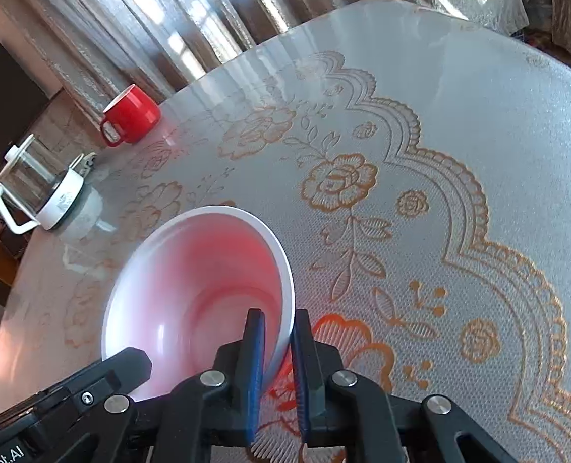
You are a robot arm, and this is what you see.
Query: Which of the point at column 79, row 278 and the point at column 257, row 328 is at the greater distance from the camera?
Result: point at column 79, row 278
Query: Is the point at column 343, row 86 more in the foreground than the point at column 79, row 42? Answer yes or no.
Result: Yes
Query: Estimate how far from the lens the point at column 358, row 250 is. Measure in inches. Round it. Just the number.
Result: 7
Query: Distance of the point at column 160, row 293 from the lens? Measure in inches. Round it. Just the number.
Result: 7
